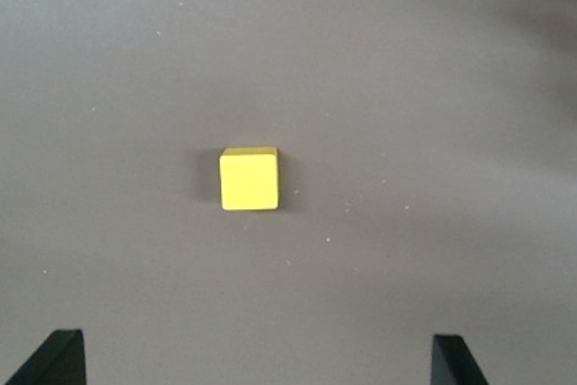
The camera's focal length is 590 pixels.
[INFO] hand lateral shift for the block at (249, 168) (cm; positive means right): -3.3
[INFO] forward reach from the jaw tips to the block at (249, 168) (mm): 361
